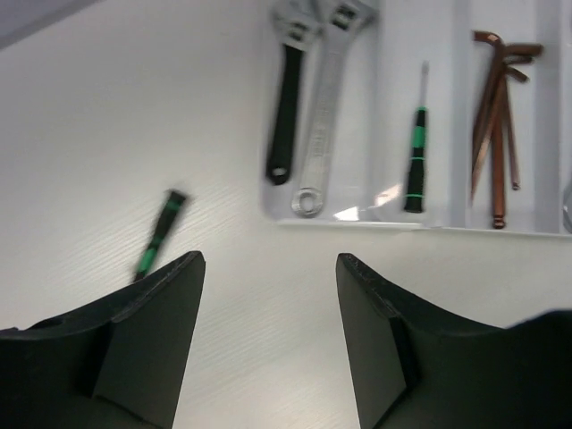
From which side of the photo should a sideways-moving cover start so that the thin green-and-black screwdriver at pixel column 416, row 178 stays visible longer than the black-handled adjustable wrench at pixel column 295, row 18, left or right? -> left
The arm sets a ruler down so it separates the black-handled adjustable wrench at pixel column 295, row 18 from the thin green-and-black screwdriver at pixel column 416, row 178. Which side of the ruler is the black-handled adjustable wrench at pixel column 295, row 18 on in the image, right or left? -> left
